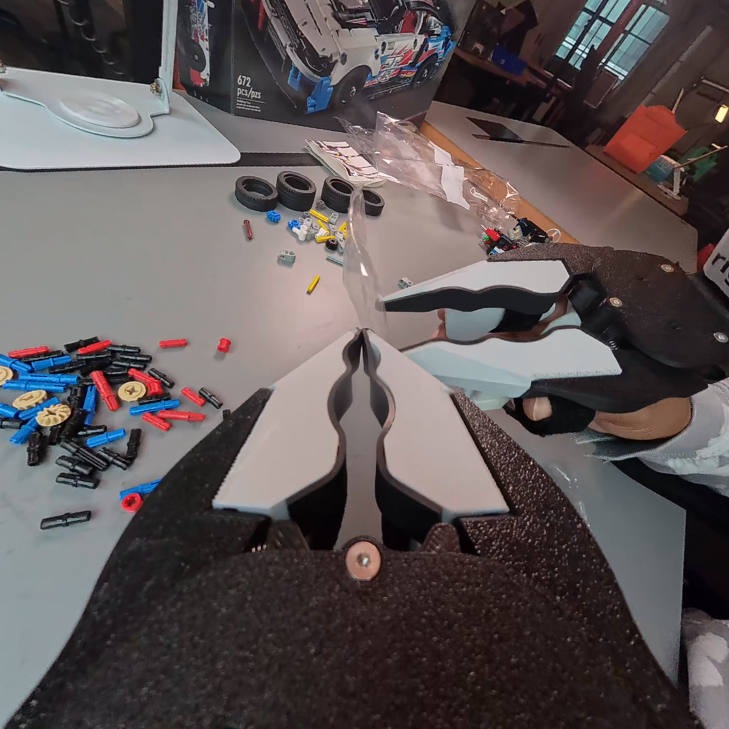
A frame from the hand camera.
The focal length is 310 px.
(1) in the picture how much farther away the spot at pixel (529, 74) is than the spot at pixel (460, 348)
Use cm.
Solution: 293.6 centimeters
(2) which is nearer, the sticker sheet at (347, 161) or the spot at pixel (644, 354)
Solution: the spot at pixel (644, 354)
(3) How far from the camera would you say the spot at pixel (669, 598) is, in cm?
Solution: 23.2 centimeters
